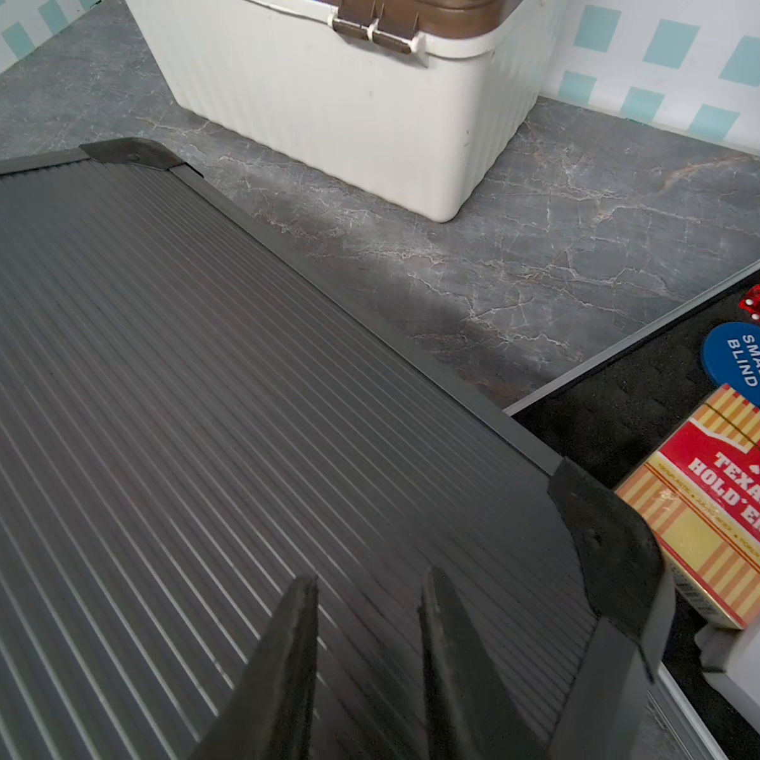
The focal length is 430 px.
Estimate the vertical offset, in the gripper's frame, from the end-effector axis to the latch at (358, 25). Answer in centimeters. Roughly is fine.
14 cm up.
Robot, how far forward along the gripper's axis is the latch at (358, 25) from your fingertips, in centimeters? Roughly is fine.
Roughly 22 cm.
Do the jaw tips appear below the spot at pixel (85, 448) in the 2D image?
Yes.
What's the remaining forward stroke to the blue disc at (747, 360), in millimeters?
Roughly 162 mm.
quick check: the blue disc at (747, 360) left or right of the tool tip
Right.
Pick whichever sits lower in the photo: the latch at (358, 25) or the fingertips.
The fingertips.
